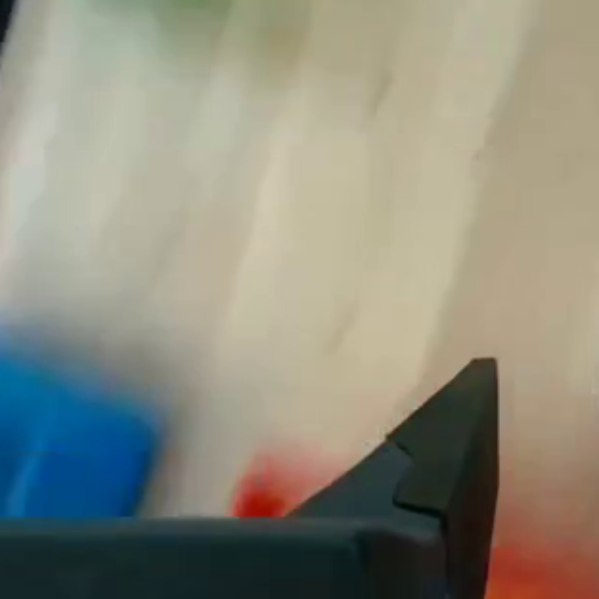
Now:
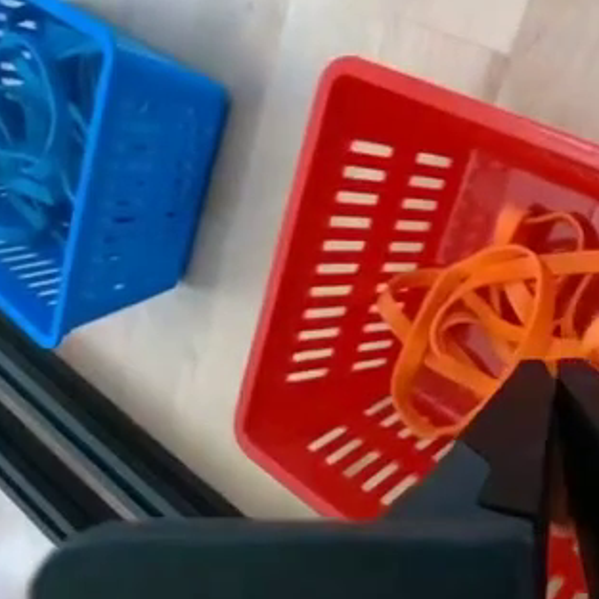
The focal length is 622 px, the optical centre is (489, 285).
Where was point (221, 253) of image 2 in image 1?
hidden
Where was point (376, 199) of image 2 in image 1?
hidden
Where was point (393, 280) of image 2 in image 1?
out of view
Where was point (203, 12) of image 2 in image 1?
[138, 351]
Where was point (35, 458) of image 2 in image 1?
out of view
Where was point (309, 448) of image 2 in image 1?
out of view
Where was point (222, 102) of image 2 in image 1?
[153, 437]
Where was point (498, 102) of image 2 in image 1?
hidden
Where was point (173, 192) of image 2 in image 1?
hidden
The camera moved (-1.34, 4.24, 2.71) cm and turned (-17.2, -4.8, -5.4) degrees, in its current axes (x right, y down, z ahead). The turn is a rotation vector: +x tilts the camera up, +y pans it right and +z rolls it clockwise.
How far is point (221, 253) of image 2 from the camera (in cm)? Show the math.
In image 1: hidden, so can't triangulate
Depth by eye ≈ 25.5 cm
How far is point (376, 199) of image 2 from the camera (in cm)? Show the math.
In image 1: hidden, so can't triangulate
Depth by eye ≈ 17.8 cm
